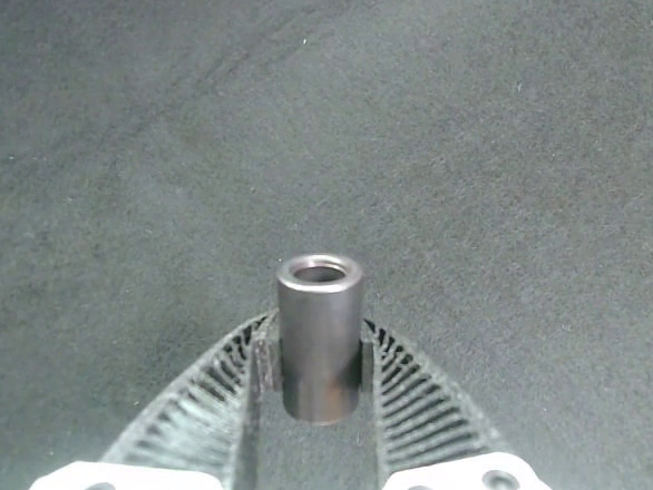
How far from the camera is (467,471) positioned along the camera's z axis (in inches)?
3.11

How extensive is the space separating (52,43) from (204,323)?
146mm

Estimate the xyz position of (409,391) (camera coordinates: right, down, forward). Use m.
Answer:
(0.016, 0.029, 0.100)

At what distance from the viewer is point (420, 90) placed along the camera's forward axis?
0.739 ft

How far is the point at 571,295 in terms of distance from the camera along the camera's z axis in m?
0.201

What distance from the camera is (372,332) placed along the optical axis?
0.123 meters

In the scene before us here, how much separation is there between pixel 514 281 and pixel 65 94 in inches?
8.08

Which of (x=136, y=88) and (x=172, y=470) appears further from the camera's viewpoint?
(x=136, y=88)

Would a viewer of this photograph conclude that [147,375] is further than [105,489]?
Yes

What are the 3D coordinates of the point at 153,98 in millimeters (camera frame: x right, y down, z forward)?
(-75, -64, 221)

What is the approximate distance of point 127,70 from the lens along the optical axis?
22.5cm

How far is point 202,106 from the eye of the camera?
221 mm

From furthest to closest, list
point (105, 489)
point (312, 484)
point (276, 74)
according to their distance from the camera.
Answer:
point (276, 74) → point (312, 484) → point (105, 489)

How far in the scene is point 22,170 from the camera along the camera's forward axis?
0.211 meters

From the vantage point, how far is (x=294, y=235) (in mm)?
205

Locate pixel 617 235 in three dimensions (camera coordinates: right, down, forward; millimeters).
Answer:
(121, -4, 209)

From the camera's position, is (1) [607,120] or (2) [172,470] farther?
(1) [607,120]

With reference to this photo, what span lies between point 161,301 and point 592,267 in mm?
172

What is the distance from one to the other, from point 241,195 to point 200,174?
0.020 meters

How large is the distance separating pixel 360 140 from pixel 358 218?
36mm

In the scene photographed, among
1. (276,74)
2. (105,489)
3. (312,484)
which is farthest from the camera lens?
(276,74)

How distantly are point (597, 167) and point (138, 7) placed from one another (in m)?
0.217

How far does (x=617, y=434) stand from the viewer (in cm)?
18.7
